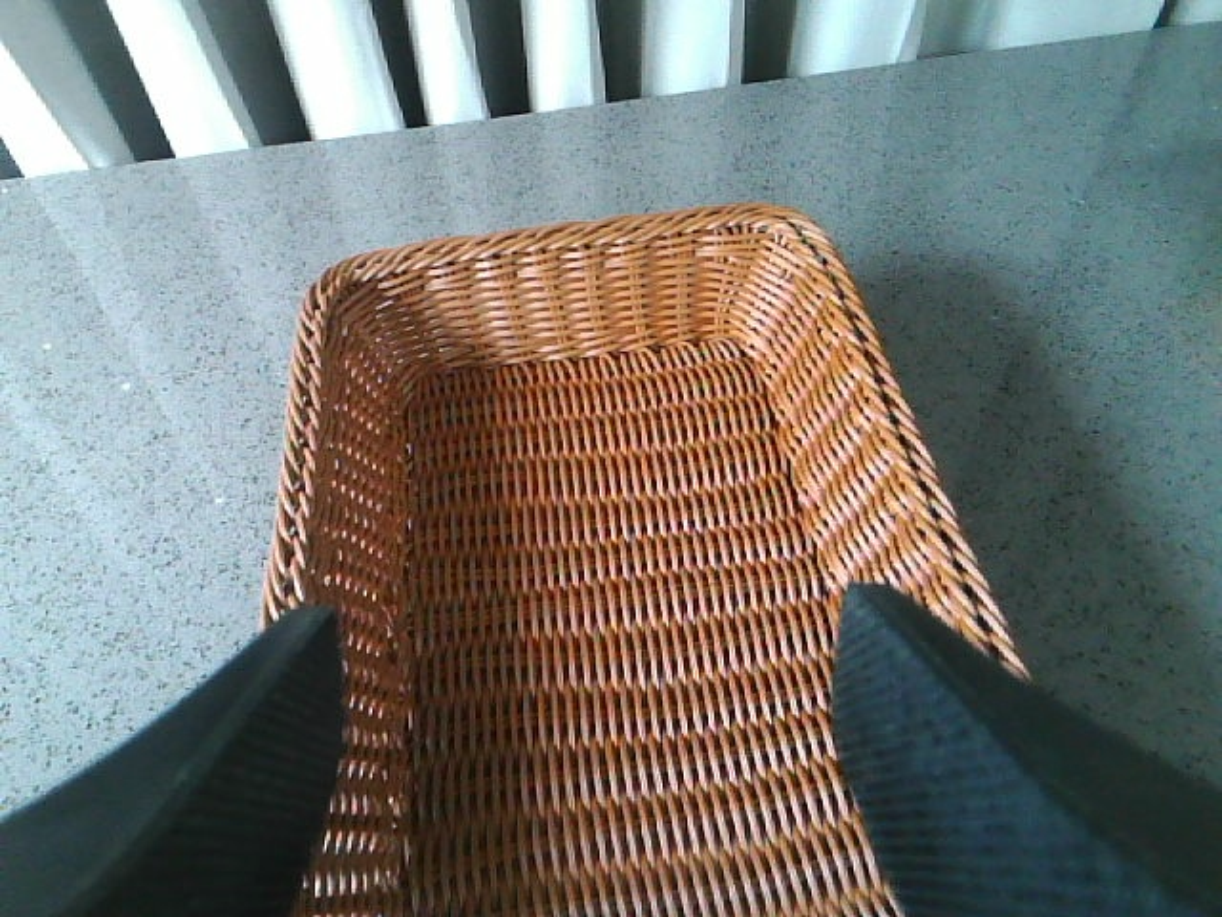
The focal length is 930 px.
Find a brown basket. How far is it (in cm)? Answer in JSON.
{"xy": [600, 459], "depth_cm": 42.6}
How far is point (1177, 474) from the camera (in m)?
0.42
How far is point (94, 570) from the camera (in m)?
0.42
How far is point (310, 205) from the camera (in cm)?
57.8
